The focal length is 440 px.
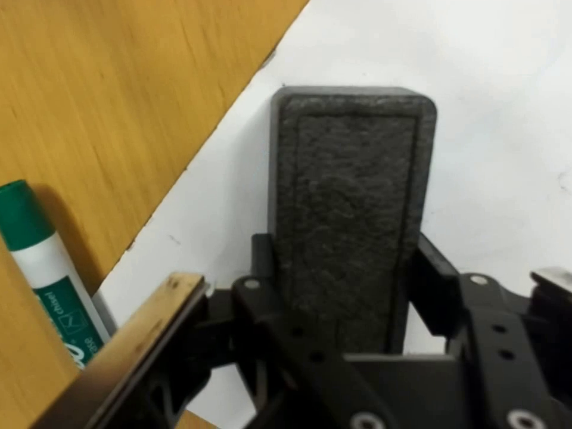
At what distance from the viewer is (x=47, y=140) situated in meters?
0.17

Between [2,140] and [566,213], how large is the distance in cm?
22.9

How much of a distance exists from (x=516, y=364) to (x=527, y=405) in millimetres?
13

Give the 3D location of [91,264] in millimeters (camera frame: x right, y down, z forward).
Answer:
(-86, 22, 188)

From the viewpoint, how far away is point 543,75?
0.16 m

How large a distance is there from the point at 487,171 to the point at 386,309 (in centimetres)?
7.0

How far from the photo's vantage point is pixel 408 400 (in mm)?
84

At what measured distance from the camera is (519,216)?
0.18 metres

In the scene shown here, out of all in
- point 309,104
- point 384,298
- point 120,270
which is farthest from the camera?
point 120,270

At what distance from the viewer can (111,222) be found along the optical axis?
18.2 centimetres

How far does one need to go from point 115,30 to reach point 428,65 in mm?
114

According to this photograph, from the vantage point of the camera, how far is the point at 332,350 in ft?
0.29

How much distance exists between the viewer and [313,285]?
0.495 ft

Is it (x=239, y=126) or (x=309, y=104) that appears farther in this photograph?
(x=239, y=126)

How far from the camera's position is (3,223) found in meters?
0.16

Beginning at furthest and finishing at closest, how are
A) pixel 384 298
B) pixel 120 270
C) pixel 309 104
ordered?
pixel 120 270
pixel 384 298
pixel 309 104

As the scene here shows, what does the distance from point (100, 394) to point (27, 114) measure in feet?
0.42

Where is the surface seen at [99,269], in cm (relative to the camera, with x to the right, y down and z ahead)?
(-8.2, 2.4, 18.9)

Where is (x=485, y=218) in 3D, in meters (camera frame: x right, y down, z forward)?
(0.082, 0.002, 0.184)

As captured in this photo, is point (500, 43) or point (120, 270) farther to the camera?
point (120, 270)

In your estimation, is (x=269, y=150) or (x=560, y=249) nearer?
(x=269, y=150)

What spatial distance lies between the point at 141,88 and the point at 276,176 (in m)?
0.07

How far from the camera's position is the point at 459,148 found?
0.17 m
